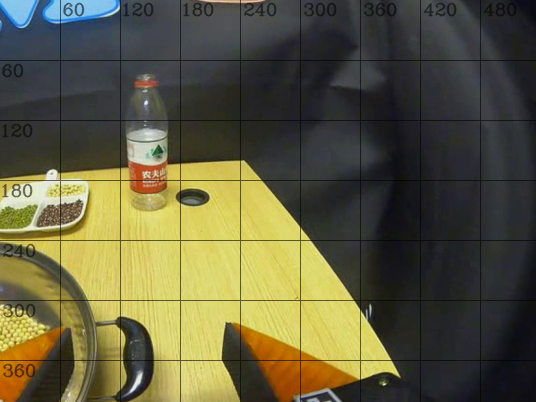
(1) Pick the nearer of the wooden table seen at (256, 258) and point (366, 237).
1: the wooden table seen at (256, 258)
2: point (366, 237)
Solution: 1: the wooden table seen at (256, 258)
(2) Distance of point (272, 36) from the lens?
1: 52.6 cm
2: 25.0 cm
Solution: 1: 52.6 cm
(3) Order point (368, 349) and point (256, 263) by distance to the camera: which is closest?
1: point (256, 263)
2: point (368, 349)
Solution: 2: point (368, 349)
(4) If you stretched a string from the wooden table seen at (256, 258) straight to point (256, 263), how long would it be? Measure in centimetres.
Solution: 0.9 cm
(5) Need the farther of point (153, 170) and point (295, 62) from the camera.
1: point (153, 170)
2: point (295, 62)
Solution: 2: point (295, 62)
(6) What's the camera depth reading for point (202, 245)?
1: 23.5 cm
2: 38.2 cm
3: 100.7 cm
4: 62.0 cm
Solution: 2: 38.2 cm
